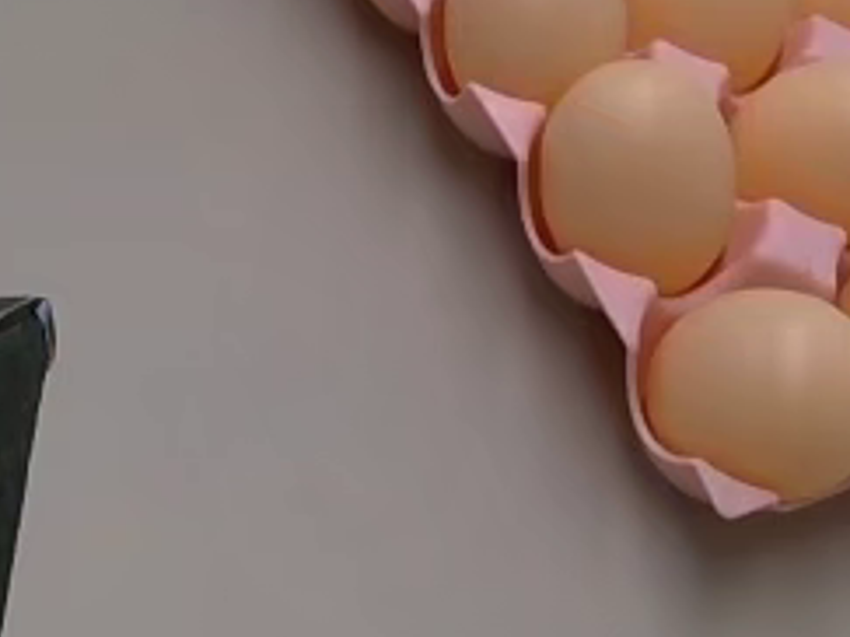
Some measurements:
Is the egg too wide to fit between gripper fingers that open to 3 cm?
yes

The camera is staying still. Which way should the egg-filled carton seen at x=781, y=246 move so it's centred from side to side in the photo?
left

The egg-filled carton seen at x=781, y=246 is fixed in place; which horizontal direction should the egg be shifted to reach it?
right

